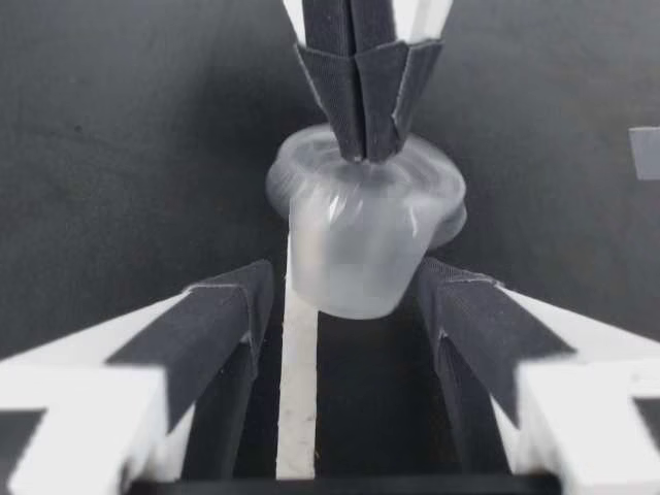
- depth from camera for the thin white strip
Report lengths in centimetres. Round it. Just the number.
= 17
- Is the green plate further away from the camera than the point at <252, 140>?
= green plate not visible
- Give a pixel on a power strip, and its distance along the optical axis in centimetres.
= not visible
